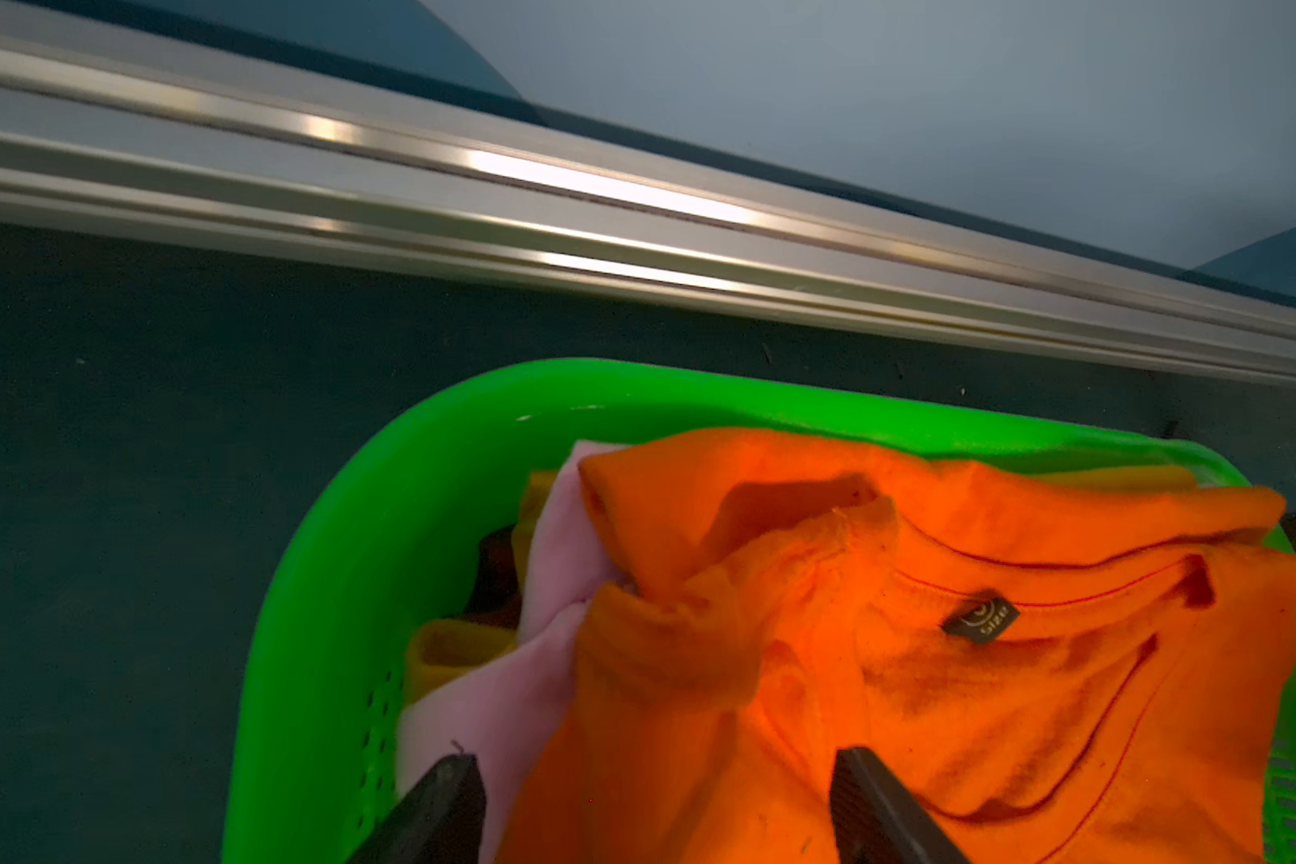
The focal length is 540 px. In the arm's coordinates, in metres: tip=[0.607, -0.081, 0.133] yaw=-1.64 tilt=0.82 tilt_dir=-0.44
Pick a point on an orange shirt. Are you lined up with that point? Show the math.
Orange shirt: pixel (941, 681)
Going straight down, the gripper lands at: (550, 662)
Error right in the image ≈ 0.113 m
Error up in the image ≈ -0.003 m
Image right, in the arm's axes = (cos(yaw), sin(yaw)) = (cos(-1.64), sin(-1.64)) = (-0.069, -0.998)
Image up, in the arm's axes = (-sin(yaw), cos(yaw)) = (0.998, -0.069)
Move = error right · image right + error up · image up = 0.113 · (-0.069, -0.998) + (-0.003) · (0.998, -0.069) = (-0.011, -0.113) m
Target = tip + move = (0.607, -0.081) + (-0.011, -0.113) = (0.596, -0.194) m
Distance to move = √((-0.011)² + (-0.113)²) = 0.114 m
Lined up (within 0.02 m)? 0.114 ≥ 0.02, so no
